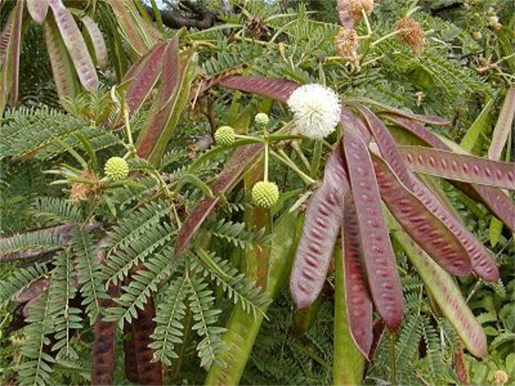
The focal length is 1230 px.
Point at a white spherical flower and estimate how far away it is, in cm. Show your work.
Location: (315, 110)
Edges: (302, 85), (326, 136)
Size in the image = √((326 - 302)² + (136 - 85)²) = 56 px
Physical size ≈ 2.9 cm
Distance from the camera = focal length × physical size / size in the image = 1230 × 2.9 / 56 = 63.7 cm
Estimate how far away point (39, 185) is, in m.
0.880
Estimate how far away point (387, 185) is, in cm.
61.9
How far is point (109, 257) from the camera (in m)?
0.655
